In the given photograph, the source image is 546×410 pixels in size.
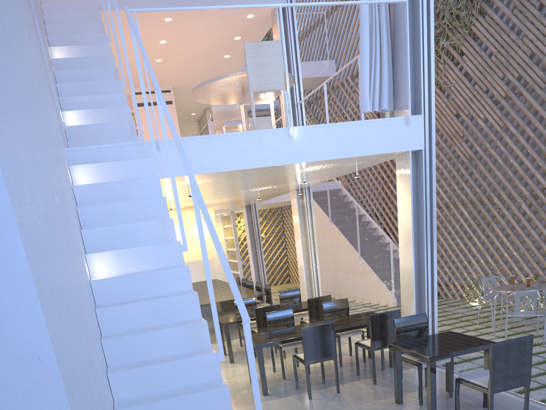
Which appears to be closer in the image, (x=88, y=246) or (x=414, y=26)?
(x=88, y=246)

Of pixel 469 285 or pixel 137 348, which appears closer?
pixel 137 348

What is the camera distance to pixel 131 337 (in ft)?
5.40

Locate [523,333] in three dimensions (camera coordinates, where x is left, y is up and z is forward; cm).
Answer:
(-179, -86, 348)

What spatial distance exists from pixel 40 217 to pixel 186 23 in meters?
4.18

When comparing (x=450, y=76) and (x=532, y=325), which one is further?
(x=450, y=76)

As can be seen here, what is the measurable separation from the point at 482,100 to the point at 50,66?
349cm

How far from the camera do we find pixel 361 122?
2.93m

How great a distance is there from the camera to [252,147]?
275 centimetres

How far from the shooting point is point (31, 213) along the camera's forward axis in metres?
0.84

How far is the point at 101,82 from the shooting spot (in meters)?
3.38

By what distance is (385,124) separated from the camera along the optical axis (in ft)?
9.75

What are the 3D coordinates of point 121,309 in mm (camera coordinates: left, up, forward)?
(538, -343, 1752)

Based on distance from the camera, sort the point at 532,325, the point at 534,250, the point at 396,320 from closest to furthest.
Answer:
the point at 396,320, the point at 532,325, the point at 534,250

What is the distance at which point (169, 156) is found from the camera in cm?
208

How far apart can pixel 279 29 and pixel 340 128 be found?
2.17 metres

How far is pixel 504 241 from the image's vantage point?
464cm

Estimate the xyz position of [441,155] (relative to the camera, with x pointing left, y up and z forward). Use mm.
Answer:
(-1627, 429, 5396)

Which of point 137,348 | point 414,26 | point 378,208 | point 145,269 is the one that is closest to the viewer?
point 137,348

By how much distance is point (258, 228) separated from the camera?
21.6 ft

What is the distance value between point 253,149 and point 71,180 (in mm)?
878

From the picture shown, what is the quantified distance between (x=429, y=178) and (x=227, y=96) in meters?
1.32

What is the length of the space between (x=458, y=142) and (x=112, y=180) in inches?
146
